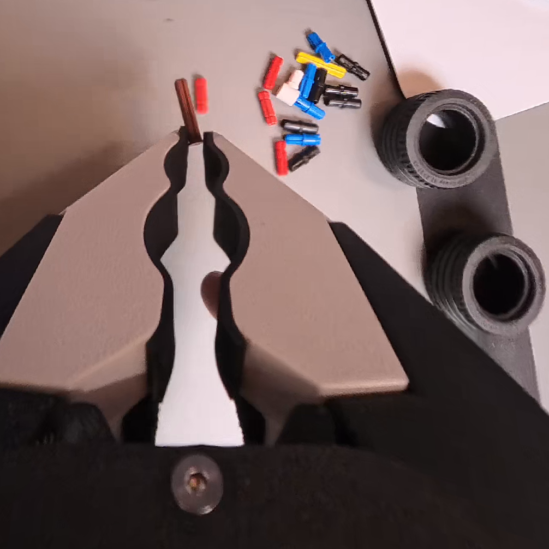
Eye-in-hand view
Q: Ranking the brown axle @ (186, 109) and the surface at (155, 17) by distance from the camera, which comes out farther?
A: The surface at (155, 17), it's more distant.
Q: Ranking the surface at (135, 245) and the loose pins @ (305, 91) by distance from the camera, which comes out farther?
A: The loose pins @ (305, 91), it's more distant.
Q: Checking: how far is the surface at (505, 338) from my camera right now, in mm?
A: About 243 mm from the camera.
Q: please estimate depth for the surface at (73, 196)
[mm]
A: The camera is 168 mm from the surface at (73, 196).
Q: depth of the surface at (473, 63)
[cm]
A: Maybe 21.4 cm.
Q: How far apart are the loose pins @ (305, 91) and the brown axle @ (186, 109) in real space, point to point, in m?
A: It comes to 0.072 m.
